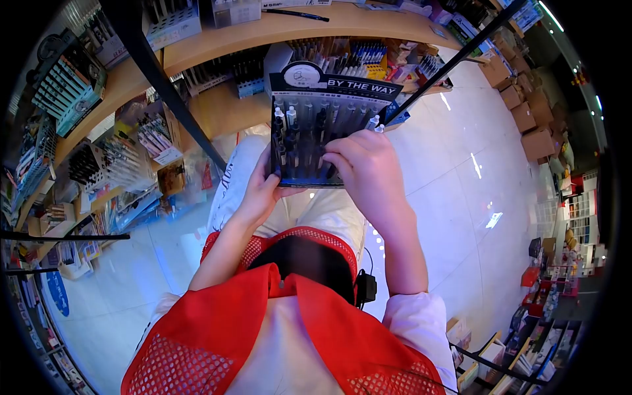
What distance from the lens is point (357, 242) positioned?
19.40 inches

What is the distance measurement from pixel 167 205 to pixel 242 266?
0.758 metres

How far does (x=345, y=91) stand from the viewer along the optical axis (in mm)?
221

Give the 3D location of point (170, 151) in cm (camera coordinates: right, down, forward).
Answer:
(-36.2, -12.4, 45.2)

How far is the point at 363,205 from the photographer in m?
0.210

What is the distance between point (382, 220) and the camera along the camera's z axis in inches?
8.08

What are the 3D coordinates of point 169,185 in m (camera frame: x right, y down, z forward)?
(-0.703, -0.064, 0.893)

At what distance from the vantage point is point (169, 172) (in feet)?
2.885

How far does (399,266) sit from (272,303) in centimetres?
18.4

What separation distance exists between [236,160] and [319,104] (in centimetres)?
33.3

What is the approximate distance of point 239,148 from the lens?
1.762 feet

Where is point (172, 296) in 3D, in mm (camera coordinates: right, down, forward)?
(-220, 165, 255)

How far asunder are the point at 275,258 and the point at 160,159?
421 millimetres

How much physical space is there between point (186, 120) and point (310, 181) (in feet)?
1.020

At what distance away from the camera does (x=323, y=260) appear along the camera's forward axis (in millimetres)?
415

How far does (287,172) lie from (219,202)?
25.5 cm

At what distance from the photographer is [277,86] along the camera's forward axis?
215mm

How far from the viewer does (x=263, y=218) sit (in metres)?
0.337
